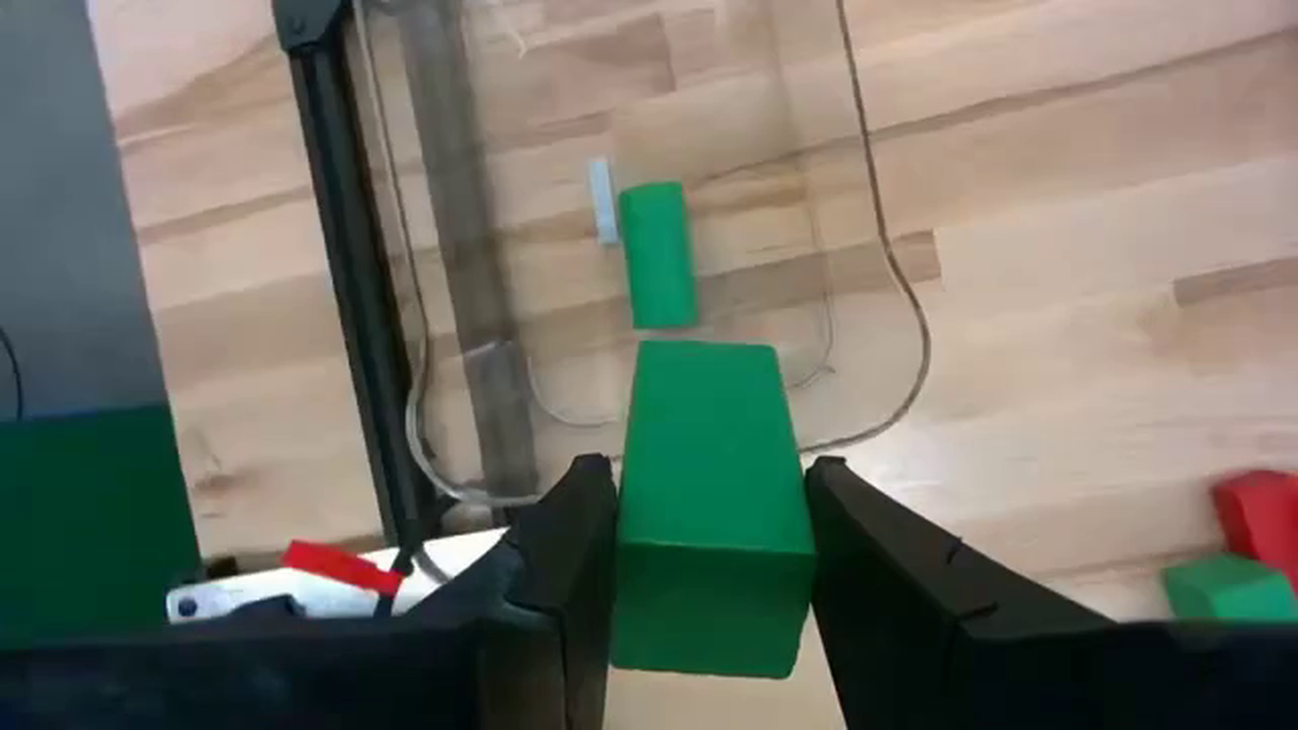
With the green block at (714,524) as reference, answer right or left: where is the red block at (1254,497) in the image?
right
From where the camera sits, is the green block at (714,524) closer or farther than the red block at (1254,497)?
closer
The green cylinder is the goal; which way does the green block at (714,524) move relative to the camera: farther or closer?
farther
